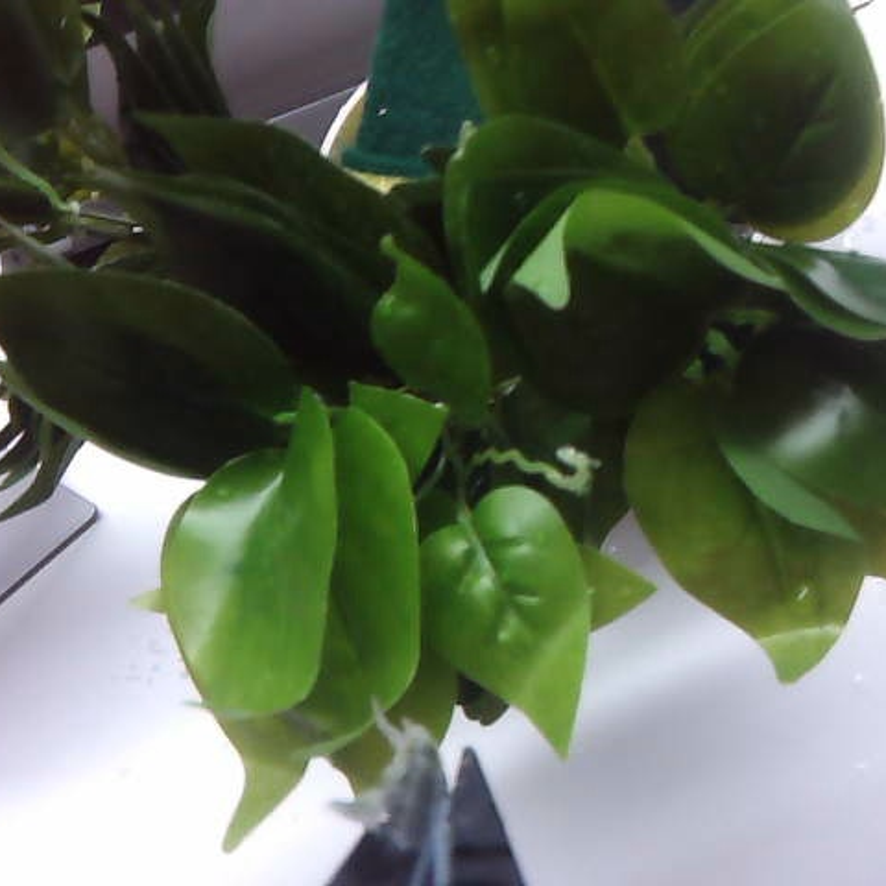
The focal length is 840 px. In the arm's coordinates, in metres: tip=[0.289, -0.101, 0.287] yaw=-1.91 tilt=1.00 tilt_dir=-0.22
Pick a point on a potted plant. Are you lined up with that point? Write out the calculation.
Potted plant: at (733, 407)
Where the gripper would land if lowered straight down: (622, 859)
Offset right in the picture ≈ 0.041 m
Offset up in the picture ≈ 0.078 m
Picture right, in the arm's axes = (cos(yaw), sin(yaw)) = (cos(-1.91), sin(-1.91)) = (-0.333, -0.943)
Picture up, in the arm's axes = (-sin(yaw), cos(yaw)) = (0.943, -0.333)
Move = offset right × picture right + offset up × picture up = 0.041 × (-0.333, -0.943) + 0.078 × (0.943, -0.333) = (0.060, -0.065) m
Target = tip + move = (0.289, -0.101) + (0.060, -0.065) = (0.349, -0.166) m
Distance to move = √(0.060² + (-0.065)²) = 0.088 m
Lined up (within 0.02 m)? 0.088 ≥ 0.02, so no
